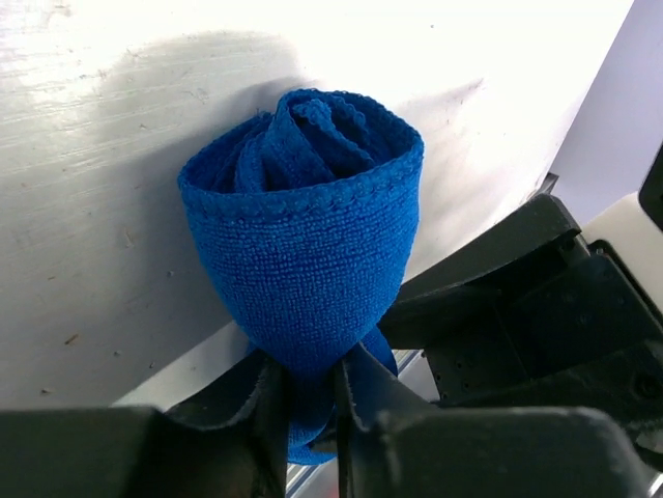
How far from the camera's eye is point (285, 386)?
0.099 m

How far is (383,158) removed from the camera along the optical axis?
0.328 ft

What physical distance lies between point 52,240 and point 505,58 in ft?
0.790

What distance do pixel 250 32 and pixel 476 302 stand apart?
140 millimetres

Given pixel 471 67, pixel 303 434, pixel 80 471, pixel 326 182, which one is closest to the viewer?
pixel 80 471

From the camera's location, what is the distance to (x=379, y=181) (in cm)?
8.4

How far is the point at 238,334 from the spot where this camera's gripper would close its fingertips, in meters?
0.033

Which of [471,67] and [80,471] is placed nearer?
[80,471]

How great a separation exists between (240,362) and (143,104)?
62 mm

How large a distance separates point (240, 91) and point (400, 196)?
49 millimetres

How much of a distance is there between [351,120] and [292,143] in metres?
0.020

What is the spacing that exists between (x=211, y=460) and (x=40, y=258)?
0.063 meters

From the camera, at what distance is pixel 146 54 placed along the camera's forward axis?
8.0 centimetres

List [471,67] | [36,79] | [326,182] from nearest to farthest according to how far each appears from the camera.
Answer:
[36,79] < [326,182] < [471,67]

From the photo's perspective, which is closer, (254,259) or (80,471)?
(80,471)

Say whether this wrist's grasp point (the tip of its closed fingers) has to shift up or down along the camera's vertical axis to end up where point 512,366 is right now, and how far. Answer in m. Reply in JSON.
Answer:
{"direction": "down", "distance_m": 0.025}

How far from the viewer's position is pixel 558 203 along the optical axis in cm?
15.9

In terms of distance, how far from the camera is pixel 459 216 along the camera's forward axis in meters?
0.324

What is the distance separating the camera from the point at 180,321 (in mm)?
127

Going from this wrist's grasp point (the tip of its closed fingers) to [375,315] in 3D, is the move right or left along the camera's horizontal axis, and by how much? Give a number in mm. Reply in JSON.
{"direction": "right", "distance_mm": 18}

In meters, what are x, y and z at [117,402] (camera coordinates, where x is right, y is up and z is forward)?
(-0.068, -0.046, 0.123)

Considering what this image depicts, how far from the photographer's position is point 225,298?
0.095 meters

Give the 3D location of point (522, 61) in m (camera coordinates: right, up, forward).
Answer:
(0.119, 0.123, 0.257)

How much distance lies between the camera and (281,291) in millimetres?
88

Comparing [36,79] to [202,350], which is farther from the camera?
[202,350]

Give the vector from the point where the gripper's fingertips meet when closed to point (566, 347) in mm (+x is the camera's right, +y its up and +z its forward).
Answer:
(97, -13, 8)

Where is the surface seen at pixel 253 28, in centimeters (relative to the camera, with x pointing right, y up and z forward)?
(-2.0, 5.3, 9.5)
